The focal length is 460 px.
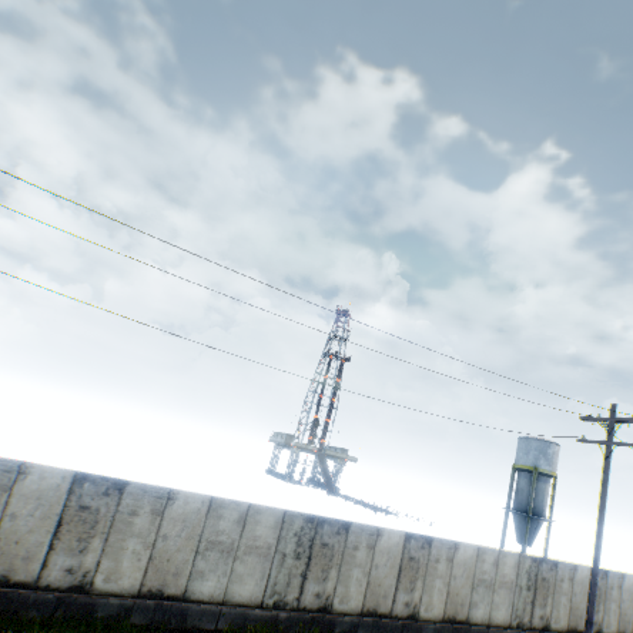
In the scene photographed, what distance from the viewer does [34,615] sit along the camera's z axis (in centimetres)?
1085

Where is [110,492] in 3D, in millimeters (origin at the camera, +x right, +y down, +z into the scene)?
(-5557, 4962, 12433)

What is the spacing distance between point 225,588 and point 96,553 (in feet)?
12.4

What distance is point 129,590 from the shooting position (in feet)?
39.8

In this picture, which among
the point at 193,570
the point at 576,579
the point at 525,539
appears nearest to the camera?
the point at 193,570

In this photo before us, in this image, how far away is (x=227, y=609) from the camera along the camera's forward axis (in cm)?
1296

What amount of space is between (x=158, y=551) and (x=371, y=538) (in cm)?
701

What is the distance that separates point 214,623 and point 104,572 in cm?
351

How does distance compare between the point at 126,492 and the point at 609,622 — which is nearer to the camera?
the point at 126,492

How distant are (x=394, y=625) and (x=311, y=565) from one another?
4090mm

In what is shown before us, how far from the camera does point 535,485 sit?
140ft

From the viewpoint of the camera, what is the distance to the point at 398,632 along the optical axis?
14993 mm

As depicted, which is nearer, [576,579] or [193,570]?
[193,570]

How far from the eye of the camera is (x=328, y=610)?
1419 cm

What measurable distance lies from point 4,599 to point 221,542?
526 centimetres

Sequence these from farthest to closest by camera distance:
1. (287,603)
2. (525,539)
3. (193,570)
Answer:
(525,539) > (287,603) > (193,570)

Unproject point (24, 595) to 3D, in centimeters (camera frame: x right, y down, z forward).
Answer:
(-719, 707, 1123)

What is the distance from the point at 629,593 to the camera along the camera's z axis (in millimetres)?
20293

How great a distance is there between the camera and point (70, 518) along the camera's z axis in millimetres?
11957

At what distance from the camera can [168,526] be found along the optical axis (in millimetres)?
12830

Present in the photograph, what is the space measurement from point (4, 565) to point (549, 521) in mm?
45638

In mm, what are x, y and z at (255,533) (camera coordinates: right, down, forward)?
(-1839, 6930, 13740)

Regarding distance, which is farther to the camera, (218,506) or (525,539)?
(525,539)
